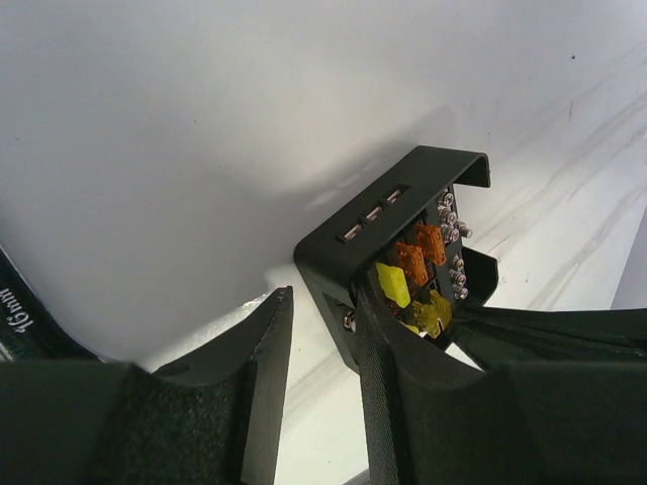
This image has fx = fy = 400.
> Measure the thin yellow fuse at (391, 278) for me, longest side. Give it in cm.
1.6 cm
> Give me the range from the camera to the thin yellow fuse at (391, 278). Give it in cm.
14.4 cm
